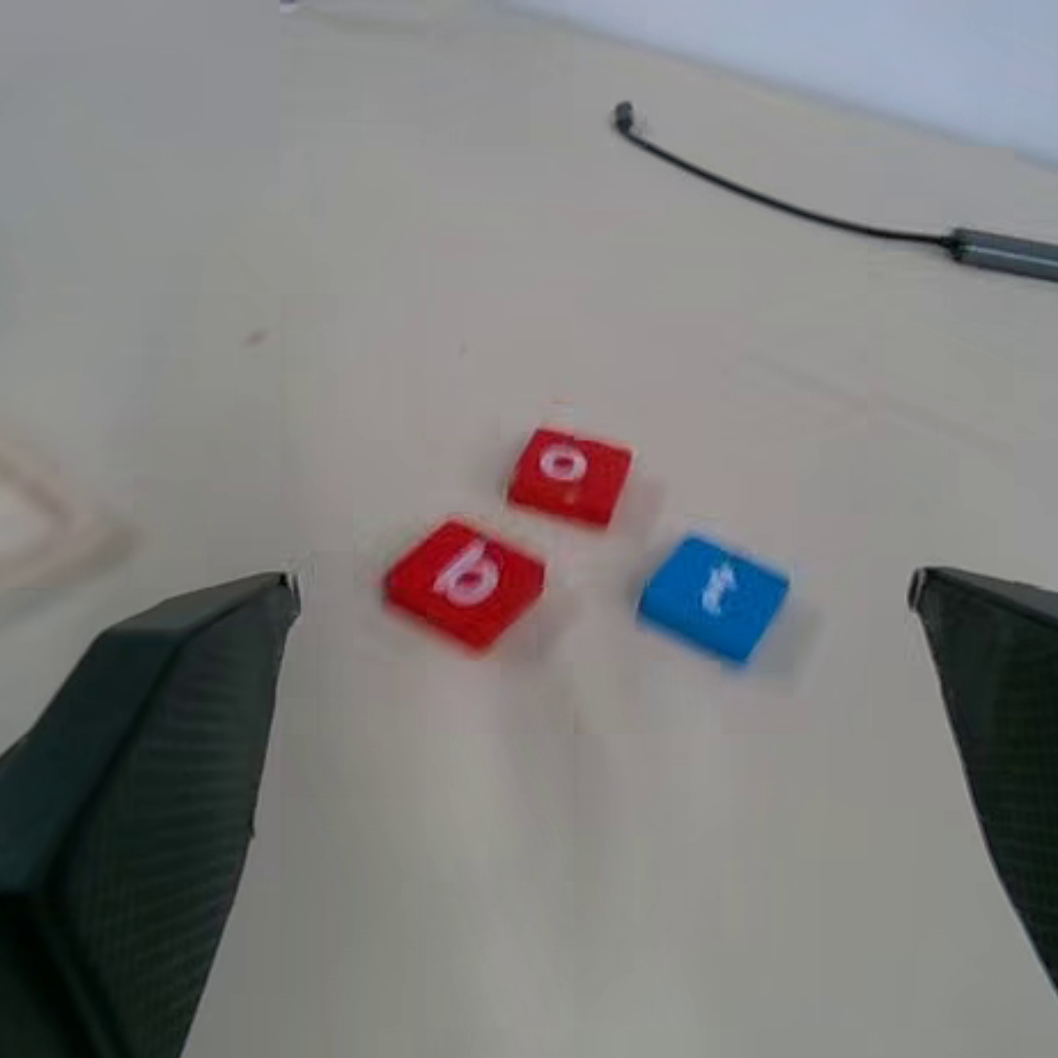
Operator: Would you say the blue block seen at (708,595) is wider than 0.8 inches?
A. No B. Yes
Robot: B
Operator: how far away is the blue block seen at (708,595) from the camera in this shot
A. 2.3 inches B. 1.1 inches C. 9.7 inches D. 4.7 inches
Robot: C
